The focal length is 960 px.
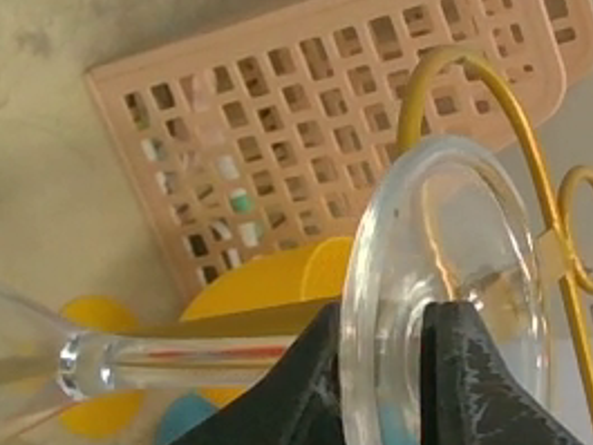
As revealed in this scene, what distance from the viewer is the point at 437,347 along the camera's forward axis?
12.2cm

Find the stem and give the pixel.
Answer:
(177,356)

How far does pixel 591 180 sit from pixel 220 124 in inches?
8.23

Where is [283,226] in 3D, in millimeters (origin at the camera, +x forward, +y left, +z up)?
(571, 6, -2)

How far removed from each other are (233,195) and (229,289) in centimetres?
11.6

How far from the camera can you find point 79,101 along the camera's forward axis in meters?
0.568

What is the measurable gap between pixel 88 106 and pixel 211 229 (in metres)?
0.100

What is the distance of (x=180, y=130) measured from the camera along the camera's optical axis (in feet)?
1.877

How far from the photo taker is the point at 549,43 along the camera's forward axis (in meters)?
0.434

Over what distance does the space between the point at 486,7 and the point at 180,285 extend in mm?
266

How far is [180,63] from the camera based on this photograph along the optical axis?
1.779 ft

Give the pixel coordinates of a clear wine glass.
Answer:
[444, 271]

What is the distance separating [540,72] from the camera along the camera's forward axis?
0.442m

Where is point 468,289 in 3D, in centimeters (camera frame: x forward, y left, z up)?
(16.9, -3.1, -1.2)

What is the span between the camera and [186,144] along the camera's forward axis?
22.43 inches

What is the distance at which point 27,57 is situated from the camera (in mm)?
544
